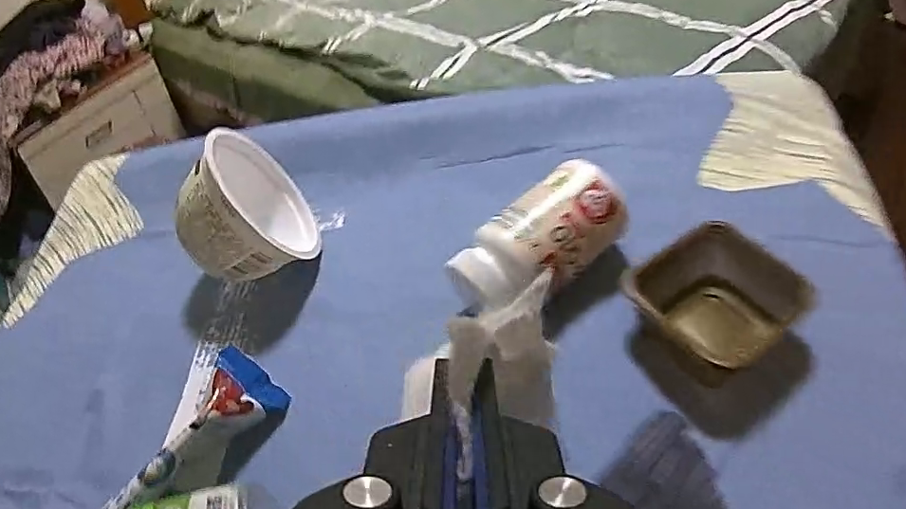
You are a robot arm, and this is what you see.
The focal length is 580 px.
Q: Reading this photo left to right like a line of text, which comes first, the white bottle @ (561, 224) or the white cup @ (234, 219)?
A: the white cup
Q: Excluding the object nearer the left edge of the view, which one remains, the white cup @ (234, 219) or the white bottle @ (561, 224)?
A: the white bottle
